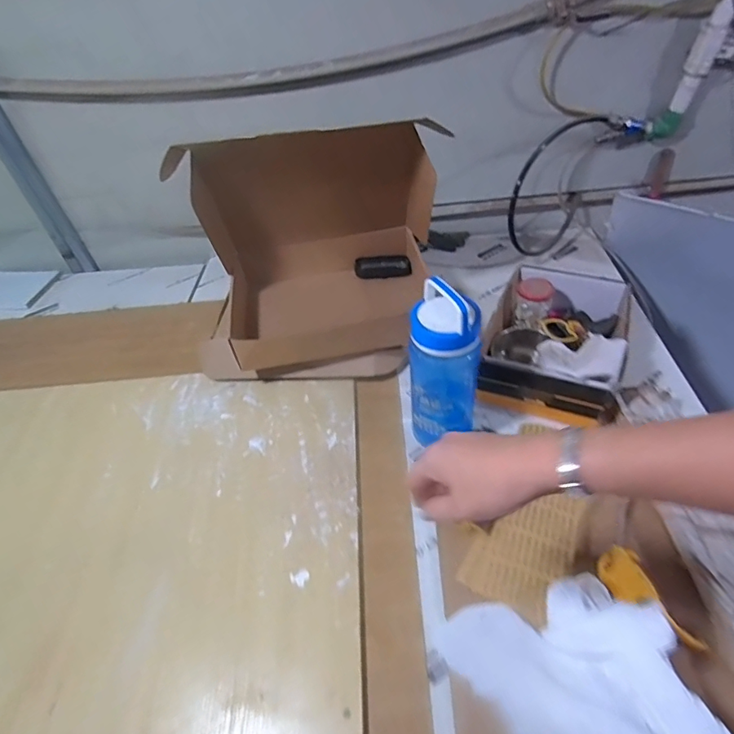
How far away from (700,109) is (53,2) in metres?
1.323

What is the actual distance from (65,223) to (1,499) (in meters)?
0.746

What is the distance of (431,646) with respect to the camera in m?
0.574

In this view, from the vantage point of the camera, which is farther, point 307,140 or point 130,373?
point 130,373

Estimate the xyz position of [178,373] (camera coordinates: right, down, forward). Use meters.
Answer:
(-0.388, 0.014, 0.958)

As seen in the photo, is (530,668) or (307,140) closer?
(530,668)

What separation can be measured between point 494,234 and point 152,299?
0.906 m

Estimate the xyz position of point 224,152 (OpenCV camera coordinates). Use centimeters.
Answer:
(-21.4, -32.2, 70.1)

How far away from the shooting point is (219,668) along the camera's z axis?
564mm

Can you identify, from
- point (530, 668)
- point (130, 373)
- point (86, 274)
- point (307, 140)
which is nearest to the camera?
point (530, 668)

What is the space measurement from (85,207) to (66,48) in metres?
0.355

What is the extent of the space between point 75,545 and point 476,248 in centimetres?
106.4

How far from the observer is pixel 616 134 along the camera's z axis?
40.66 inches

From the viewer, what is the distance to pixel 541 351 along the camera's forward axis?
0.835 meters

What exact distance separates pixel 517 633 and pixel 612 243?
3.326ft

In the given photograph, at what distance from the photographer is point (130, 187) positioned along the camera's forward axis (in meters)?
1.109

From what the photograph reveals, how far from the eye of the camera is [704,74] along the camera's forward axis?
95.0cm

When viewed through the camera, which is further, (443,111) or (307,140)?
(443,111)

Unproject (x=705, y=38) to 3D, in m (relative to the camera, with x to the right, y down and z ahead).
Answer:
(0.662, -0.641, 0.912)

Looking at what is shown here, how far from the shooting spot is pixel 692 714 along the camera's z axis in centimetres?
44.1

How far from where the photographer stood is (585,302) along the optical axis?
94.9cm

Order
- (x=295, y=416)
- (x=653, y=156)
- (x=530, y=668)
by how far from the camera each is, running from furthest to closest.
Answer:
(x=653, y=156)
(x=295, y=416)
(x=530, y=668)

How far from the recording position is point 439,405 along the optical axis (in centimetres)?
70.1
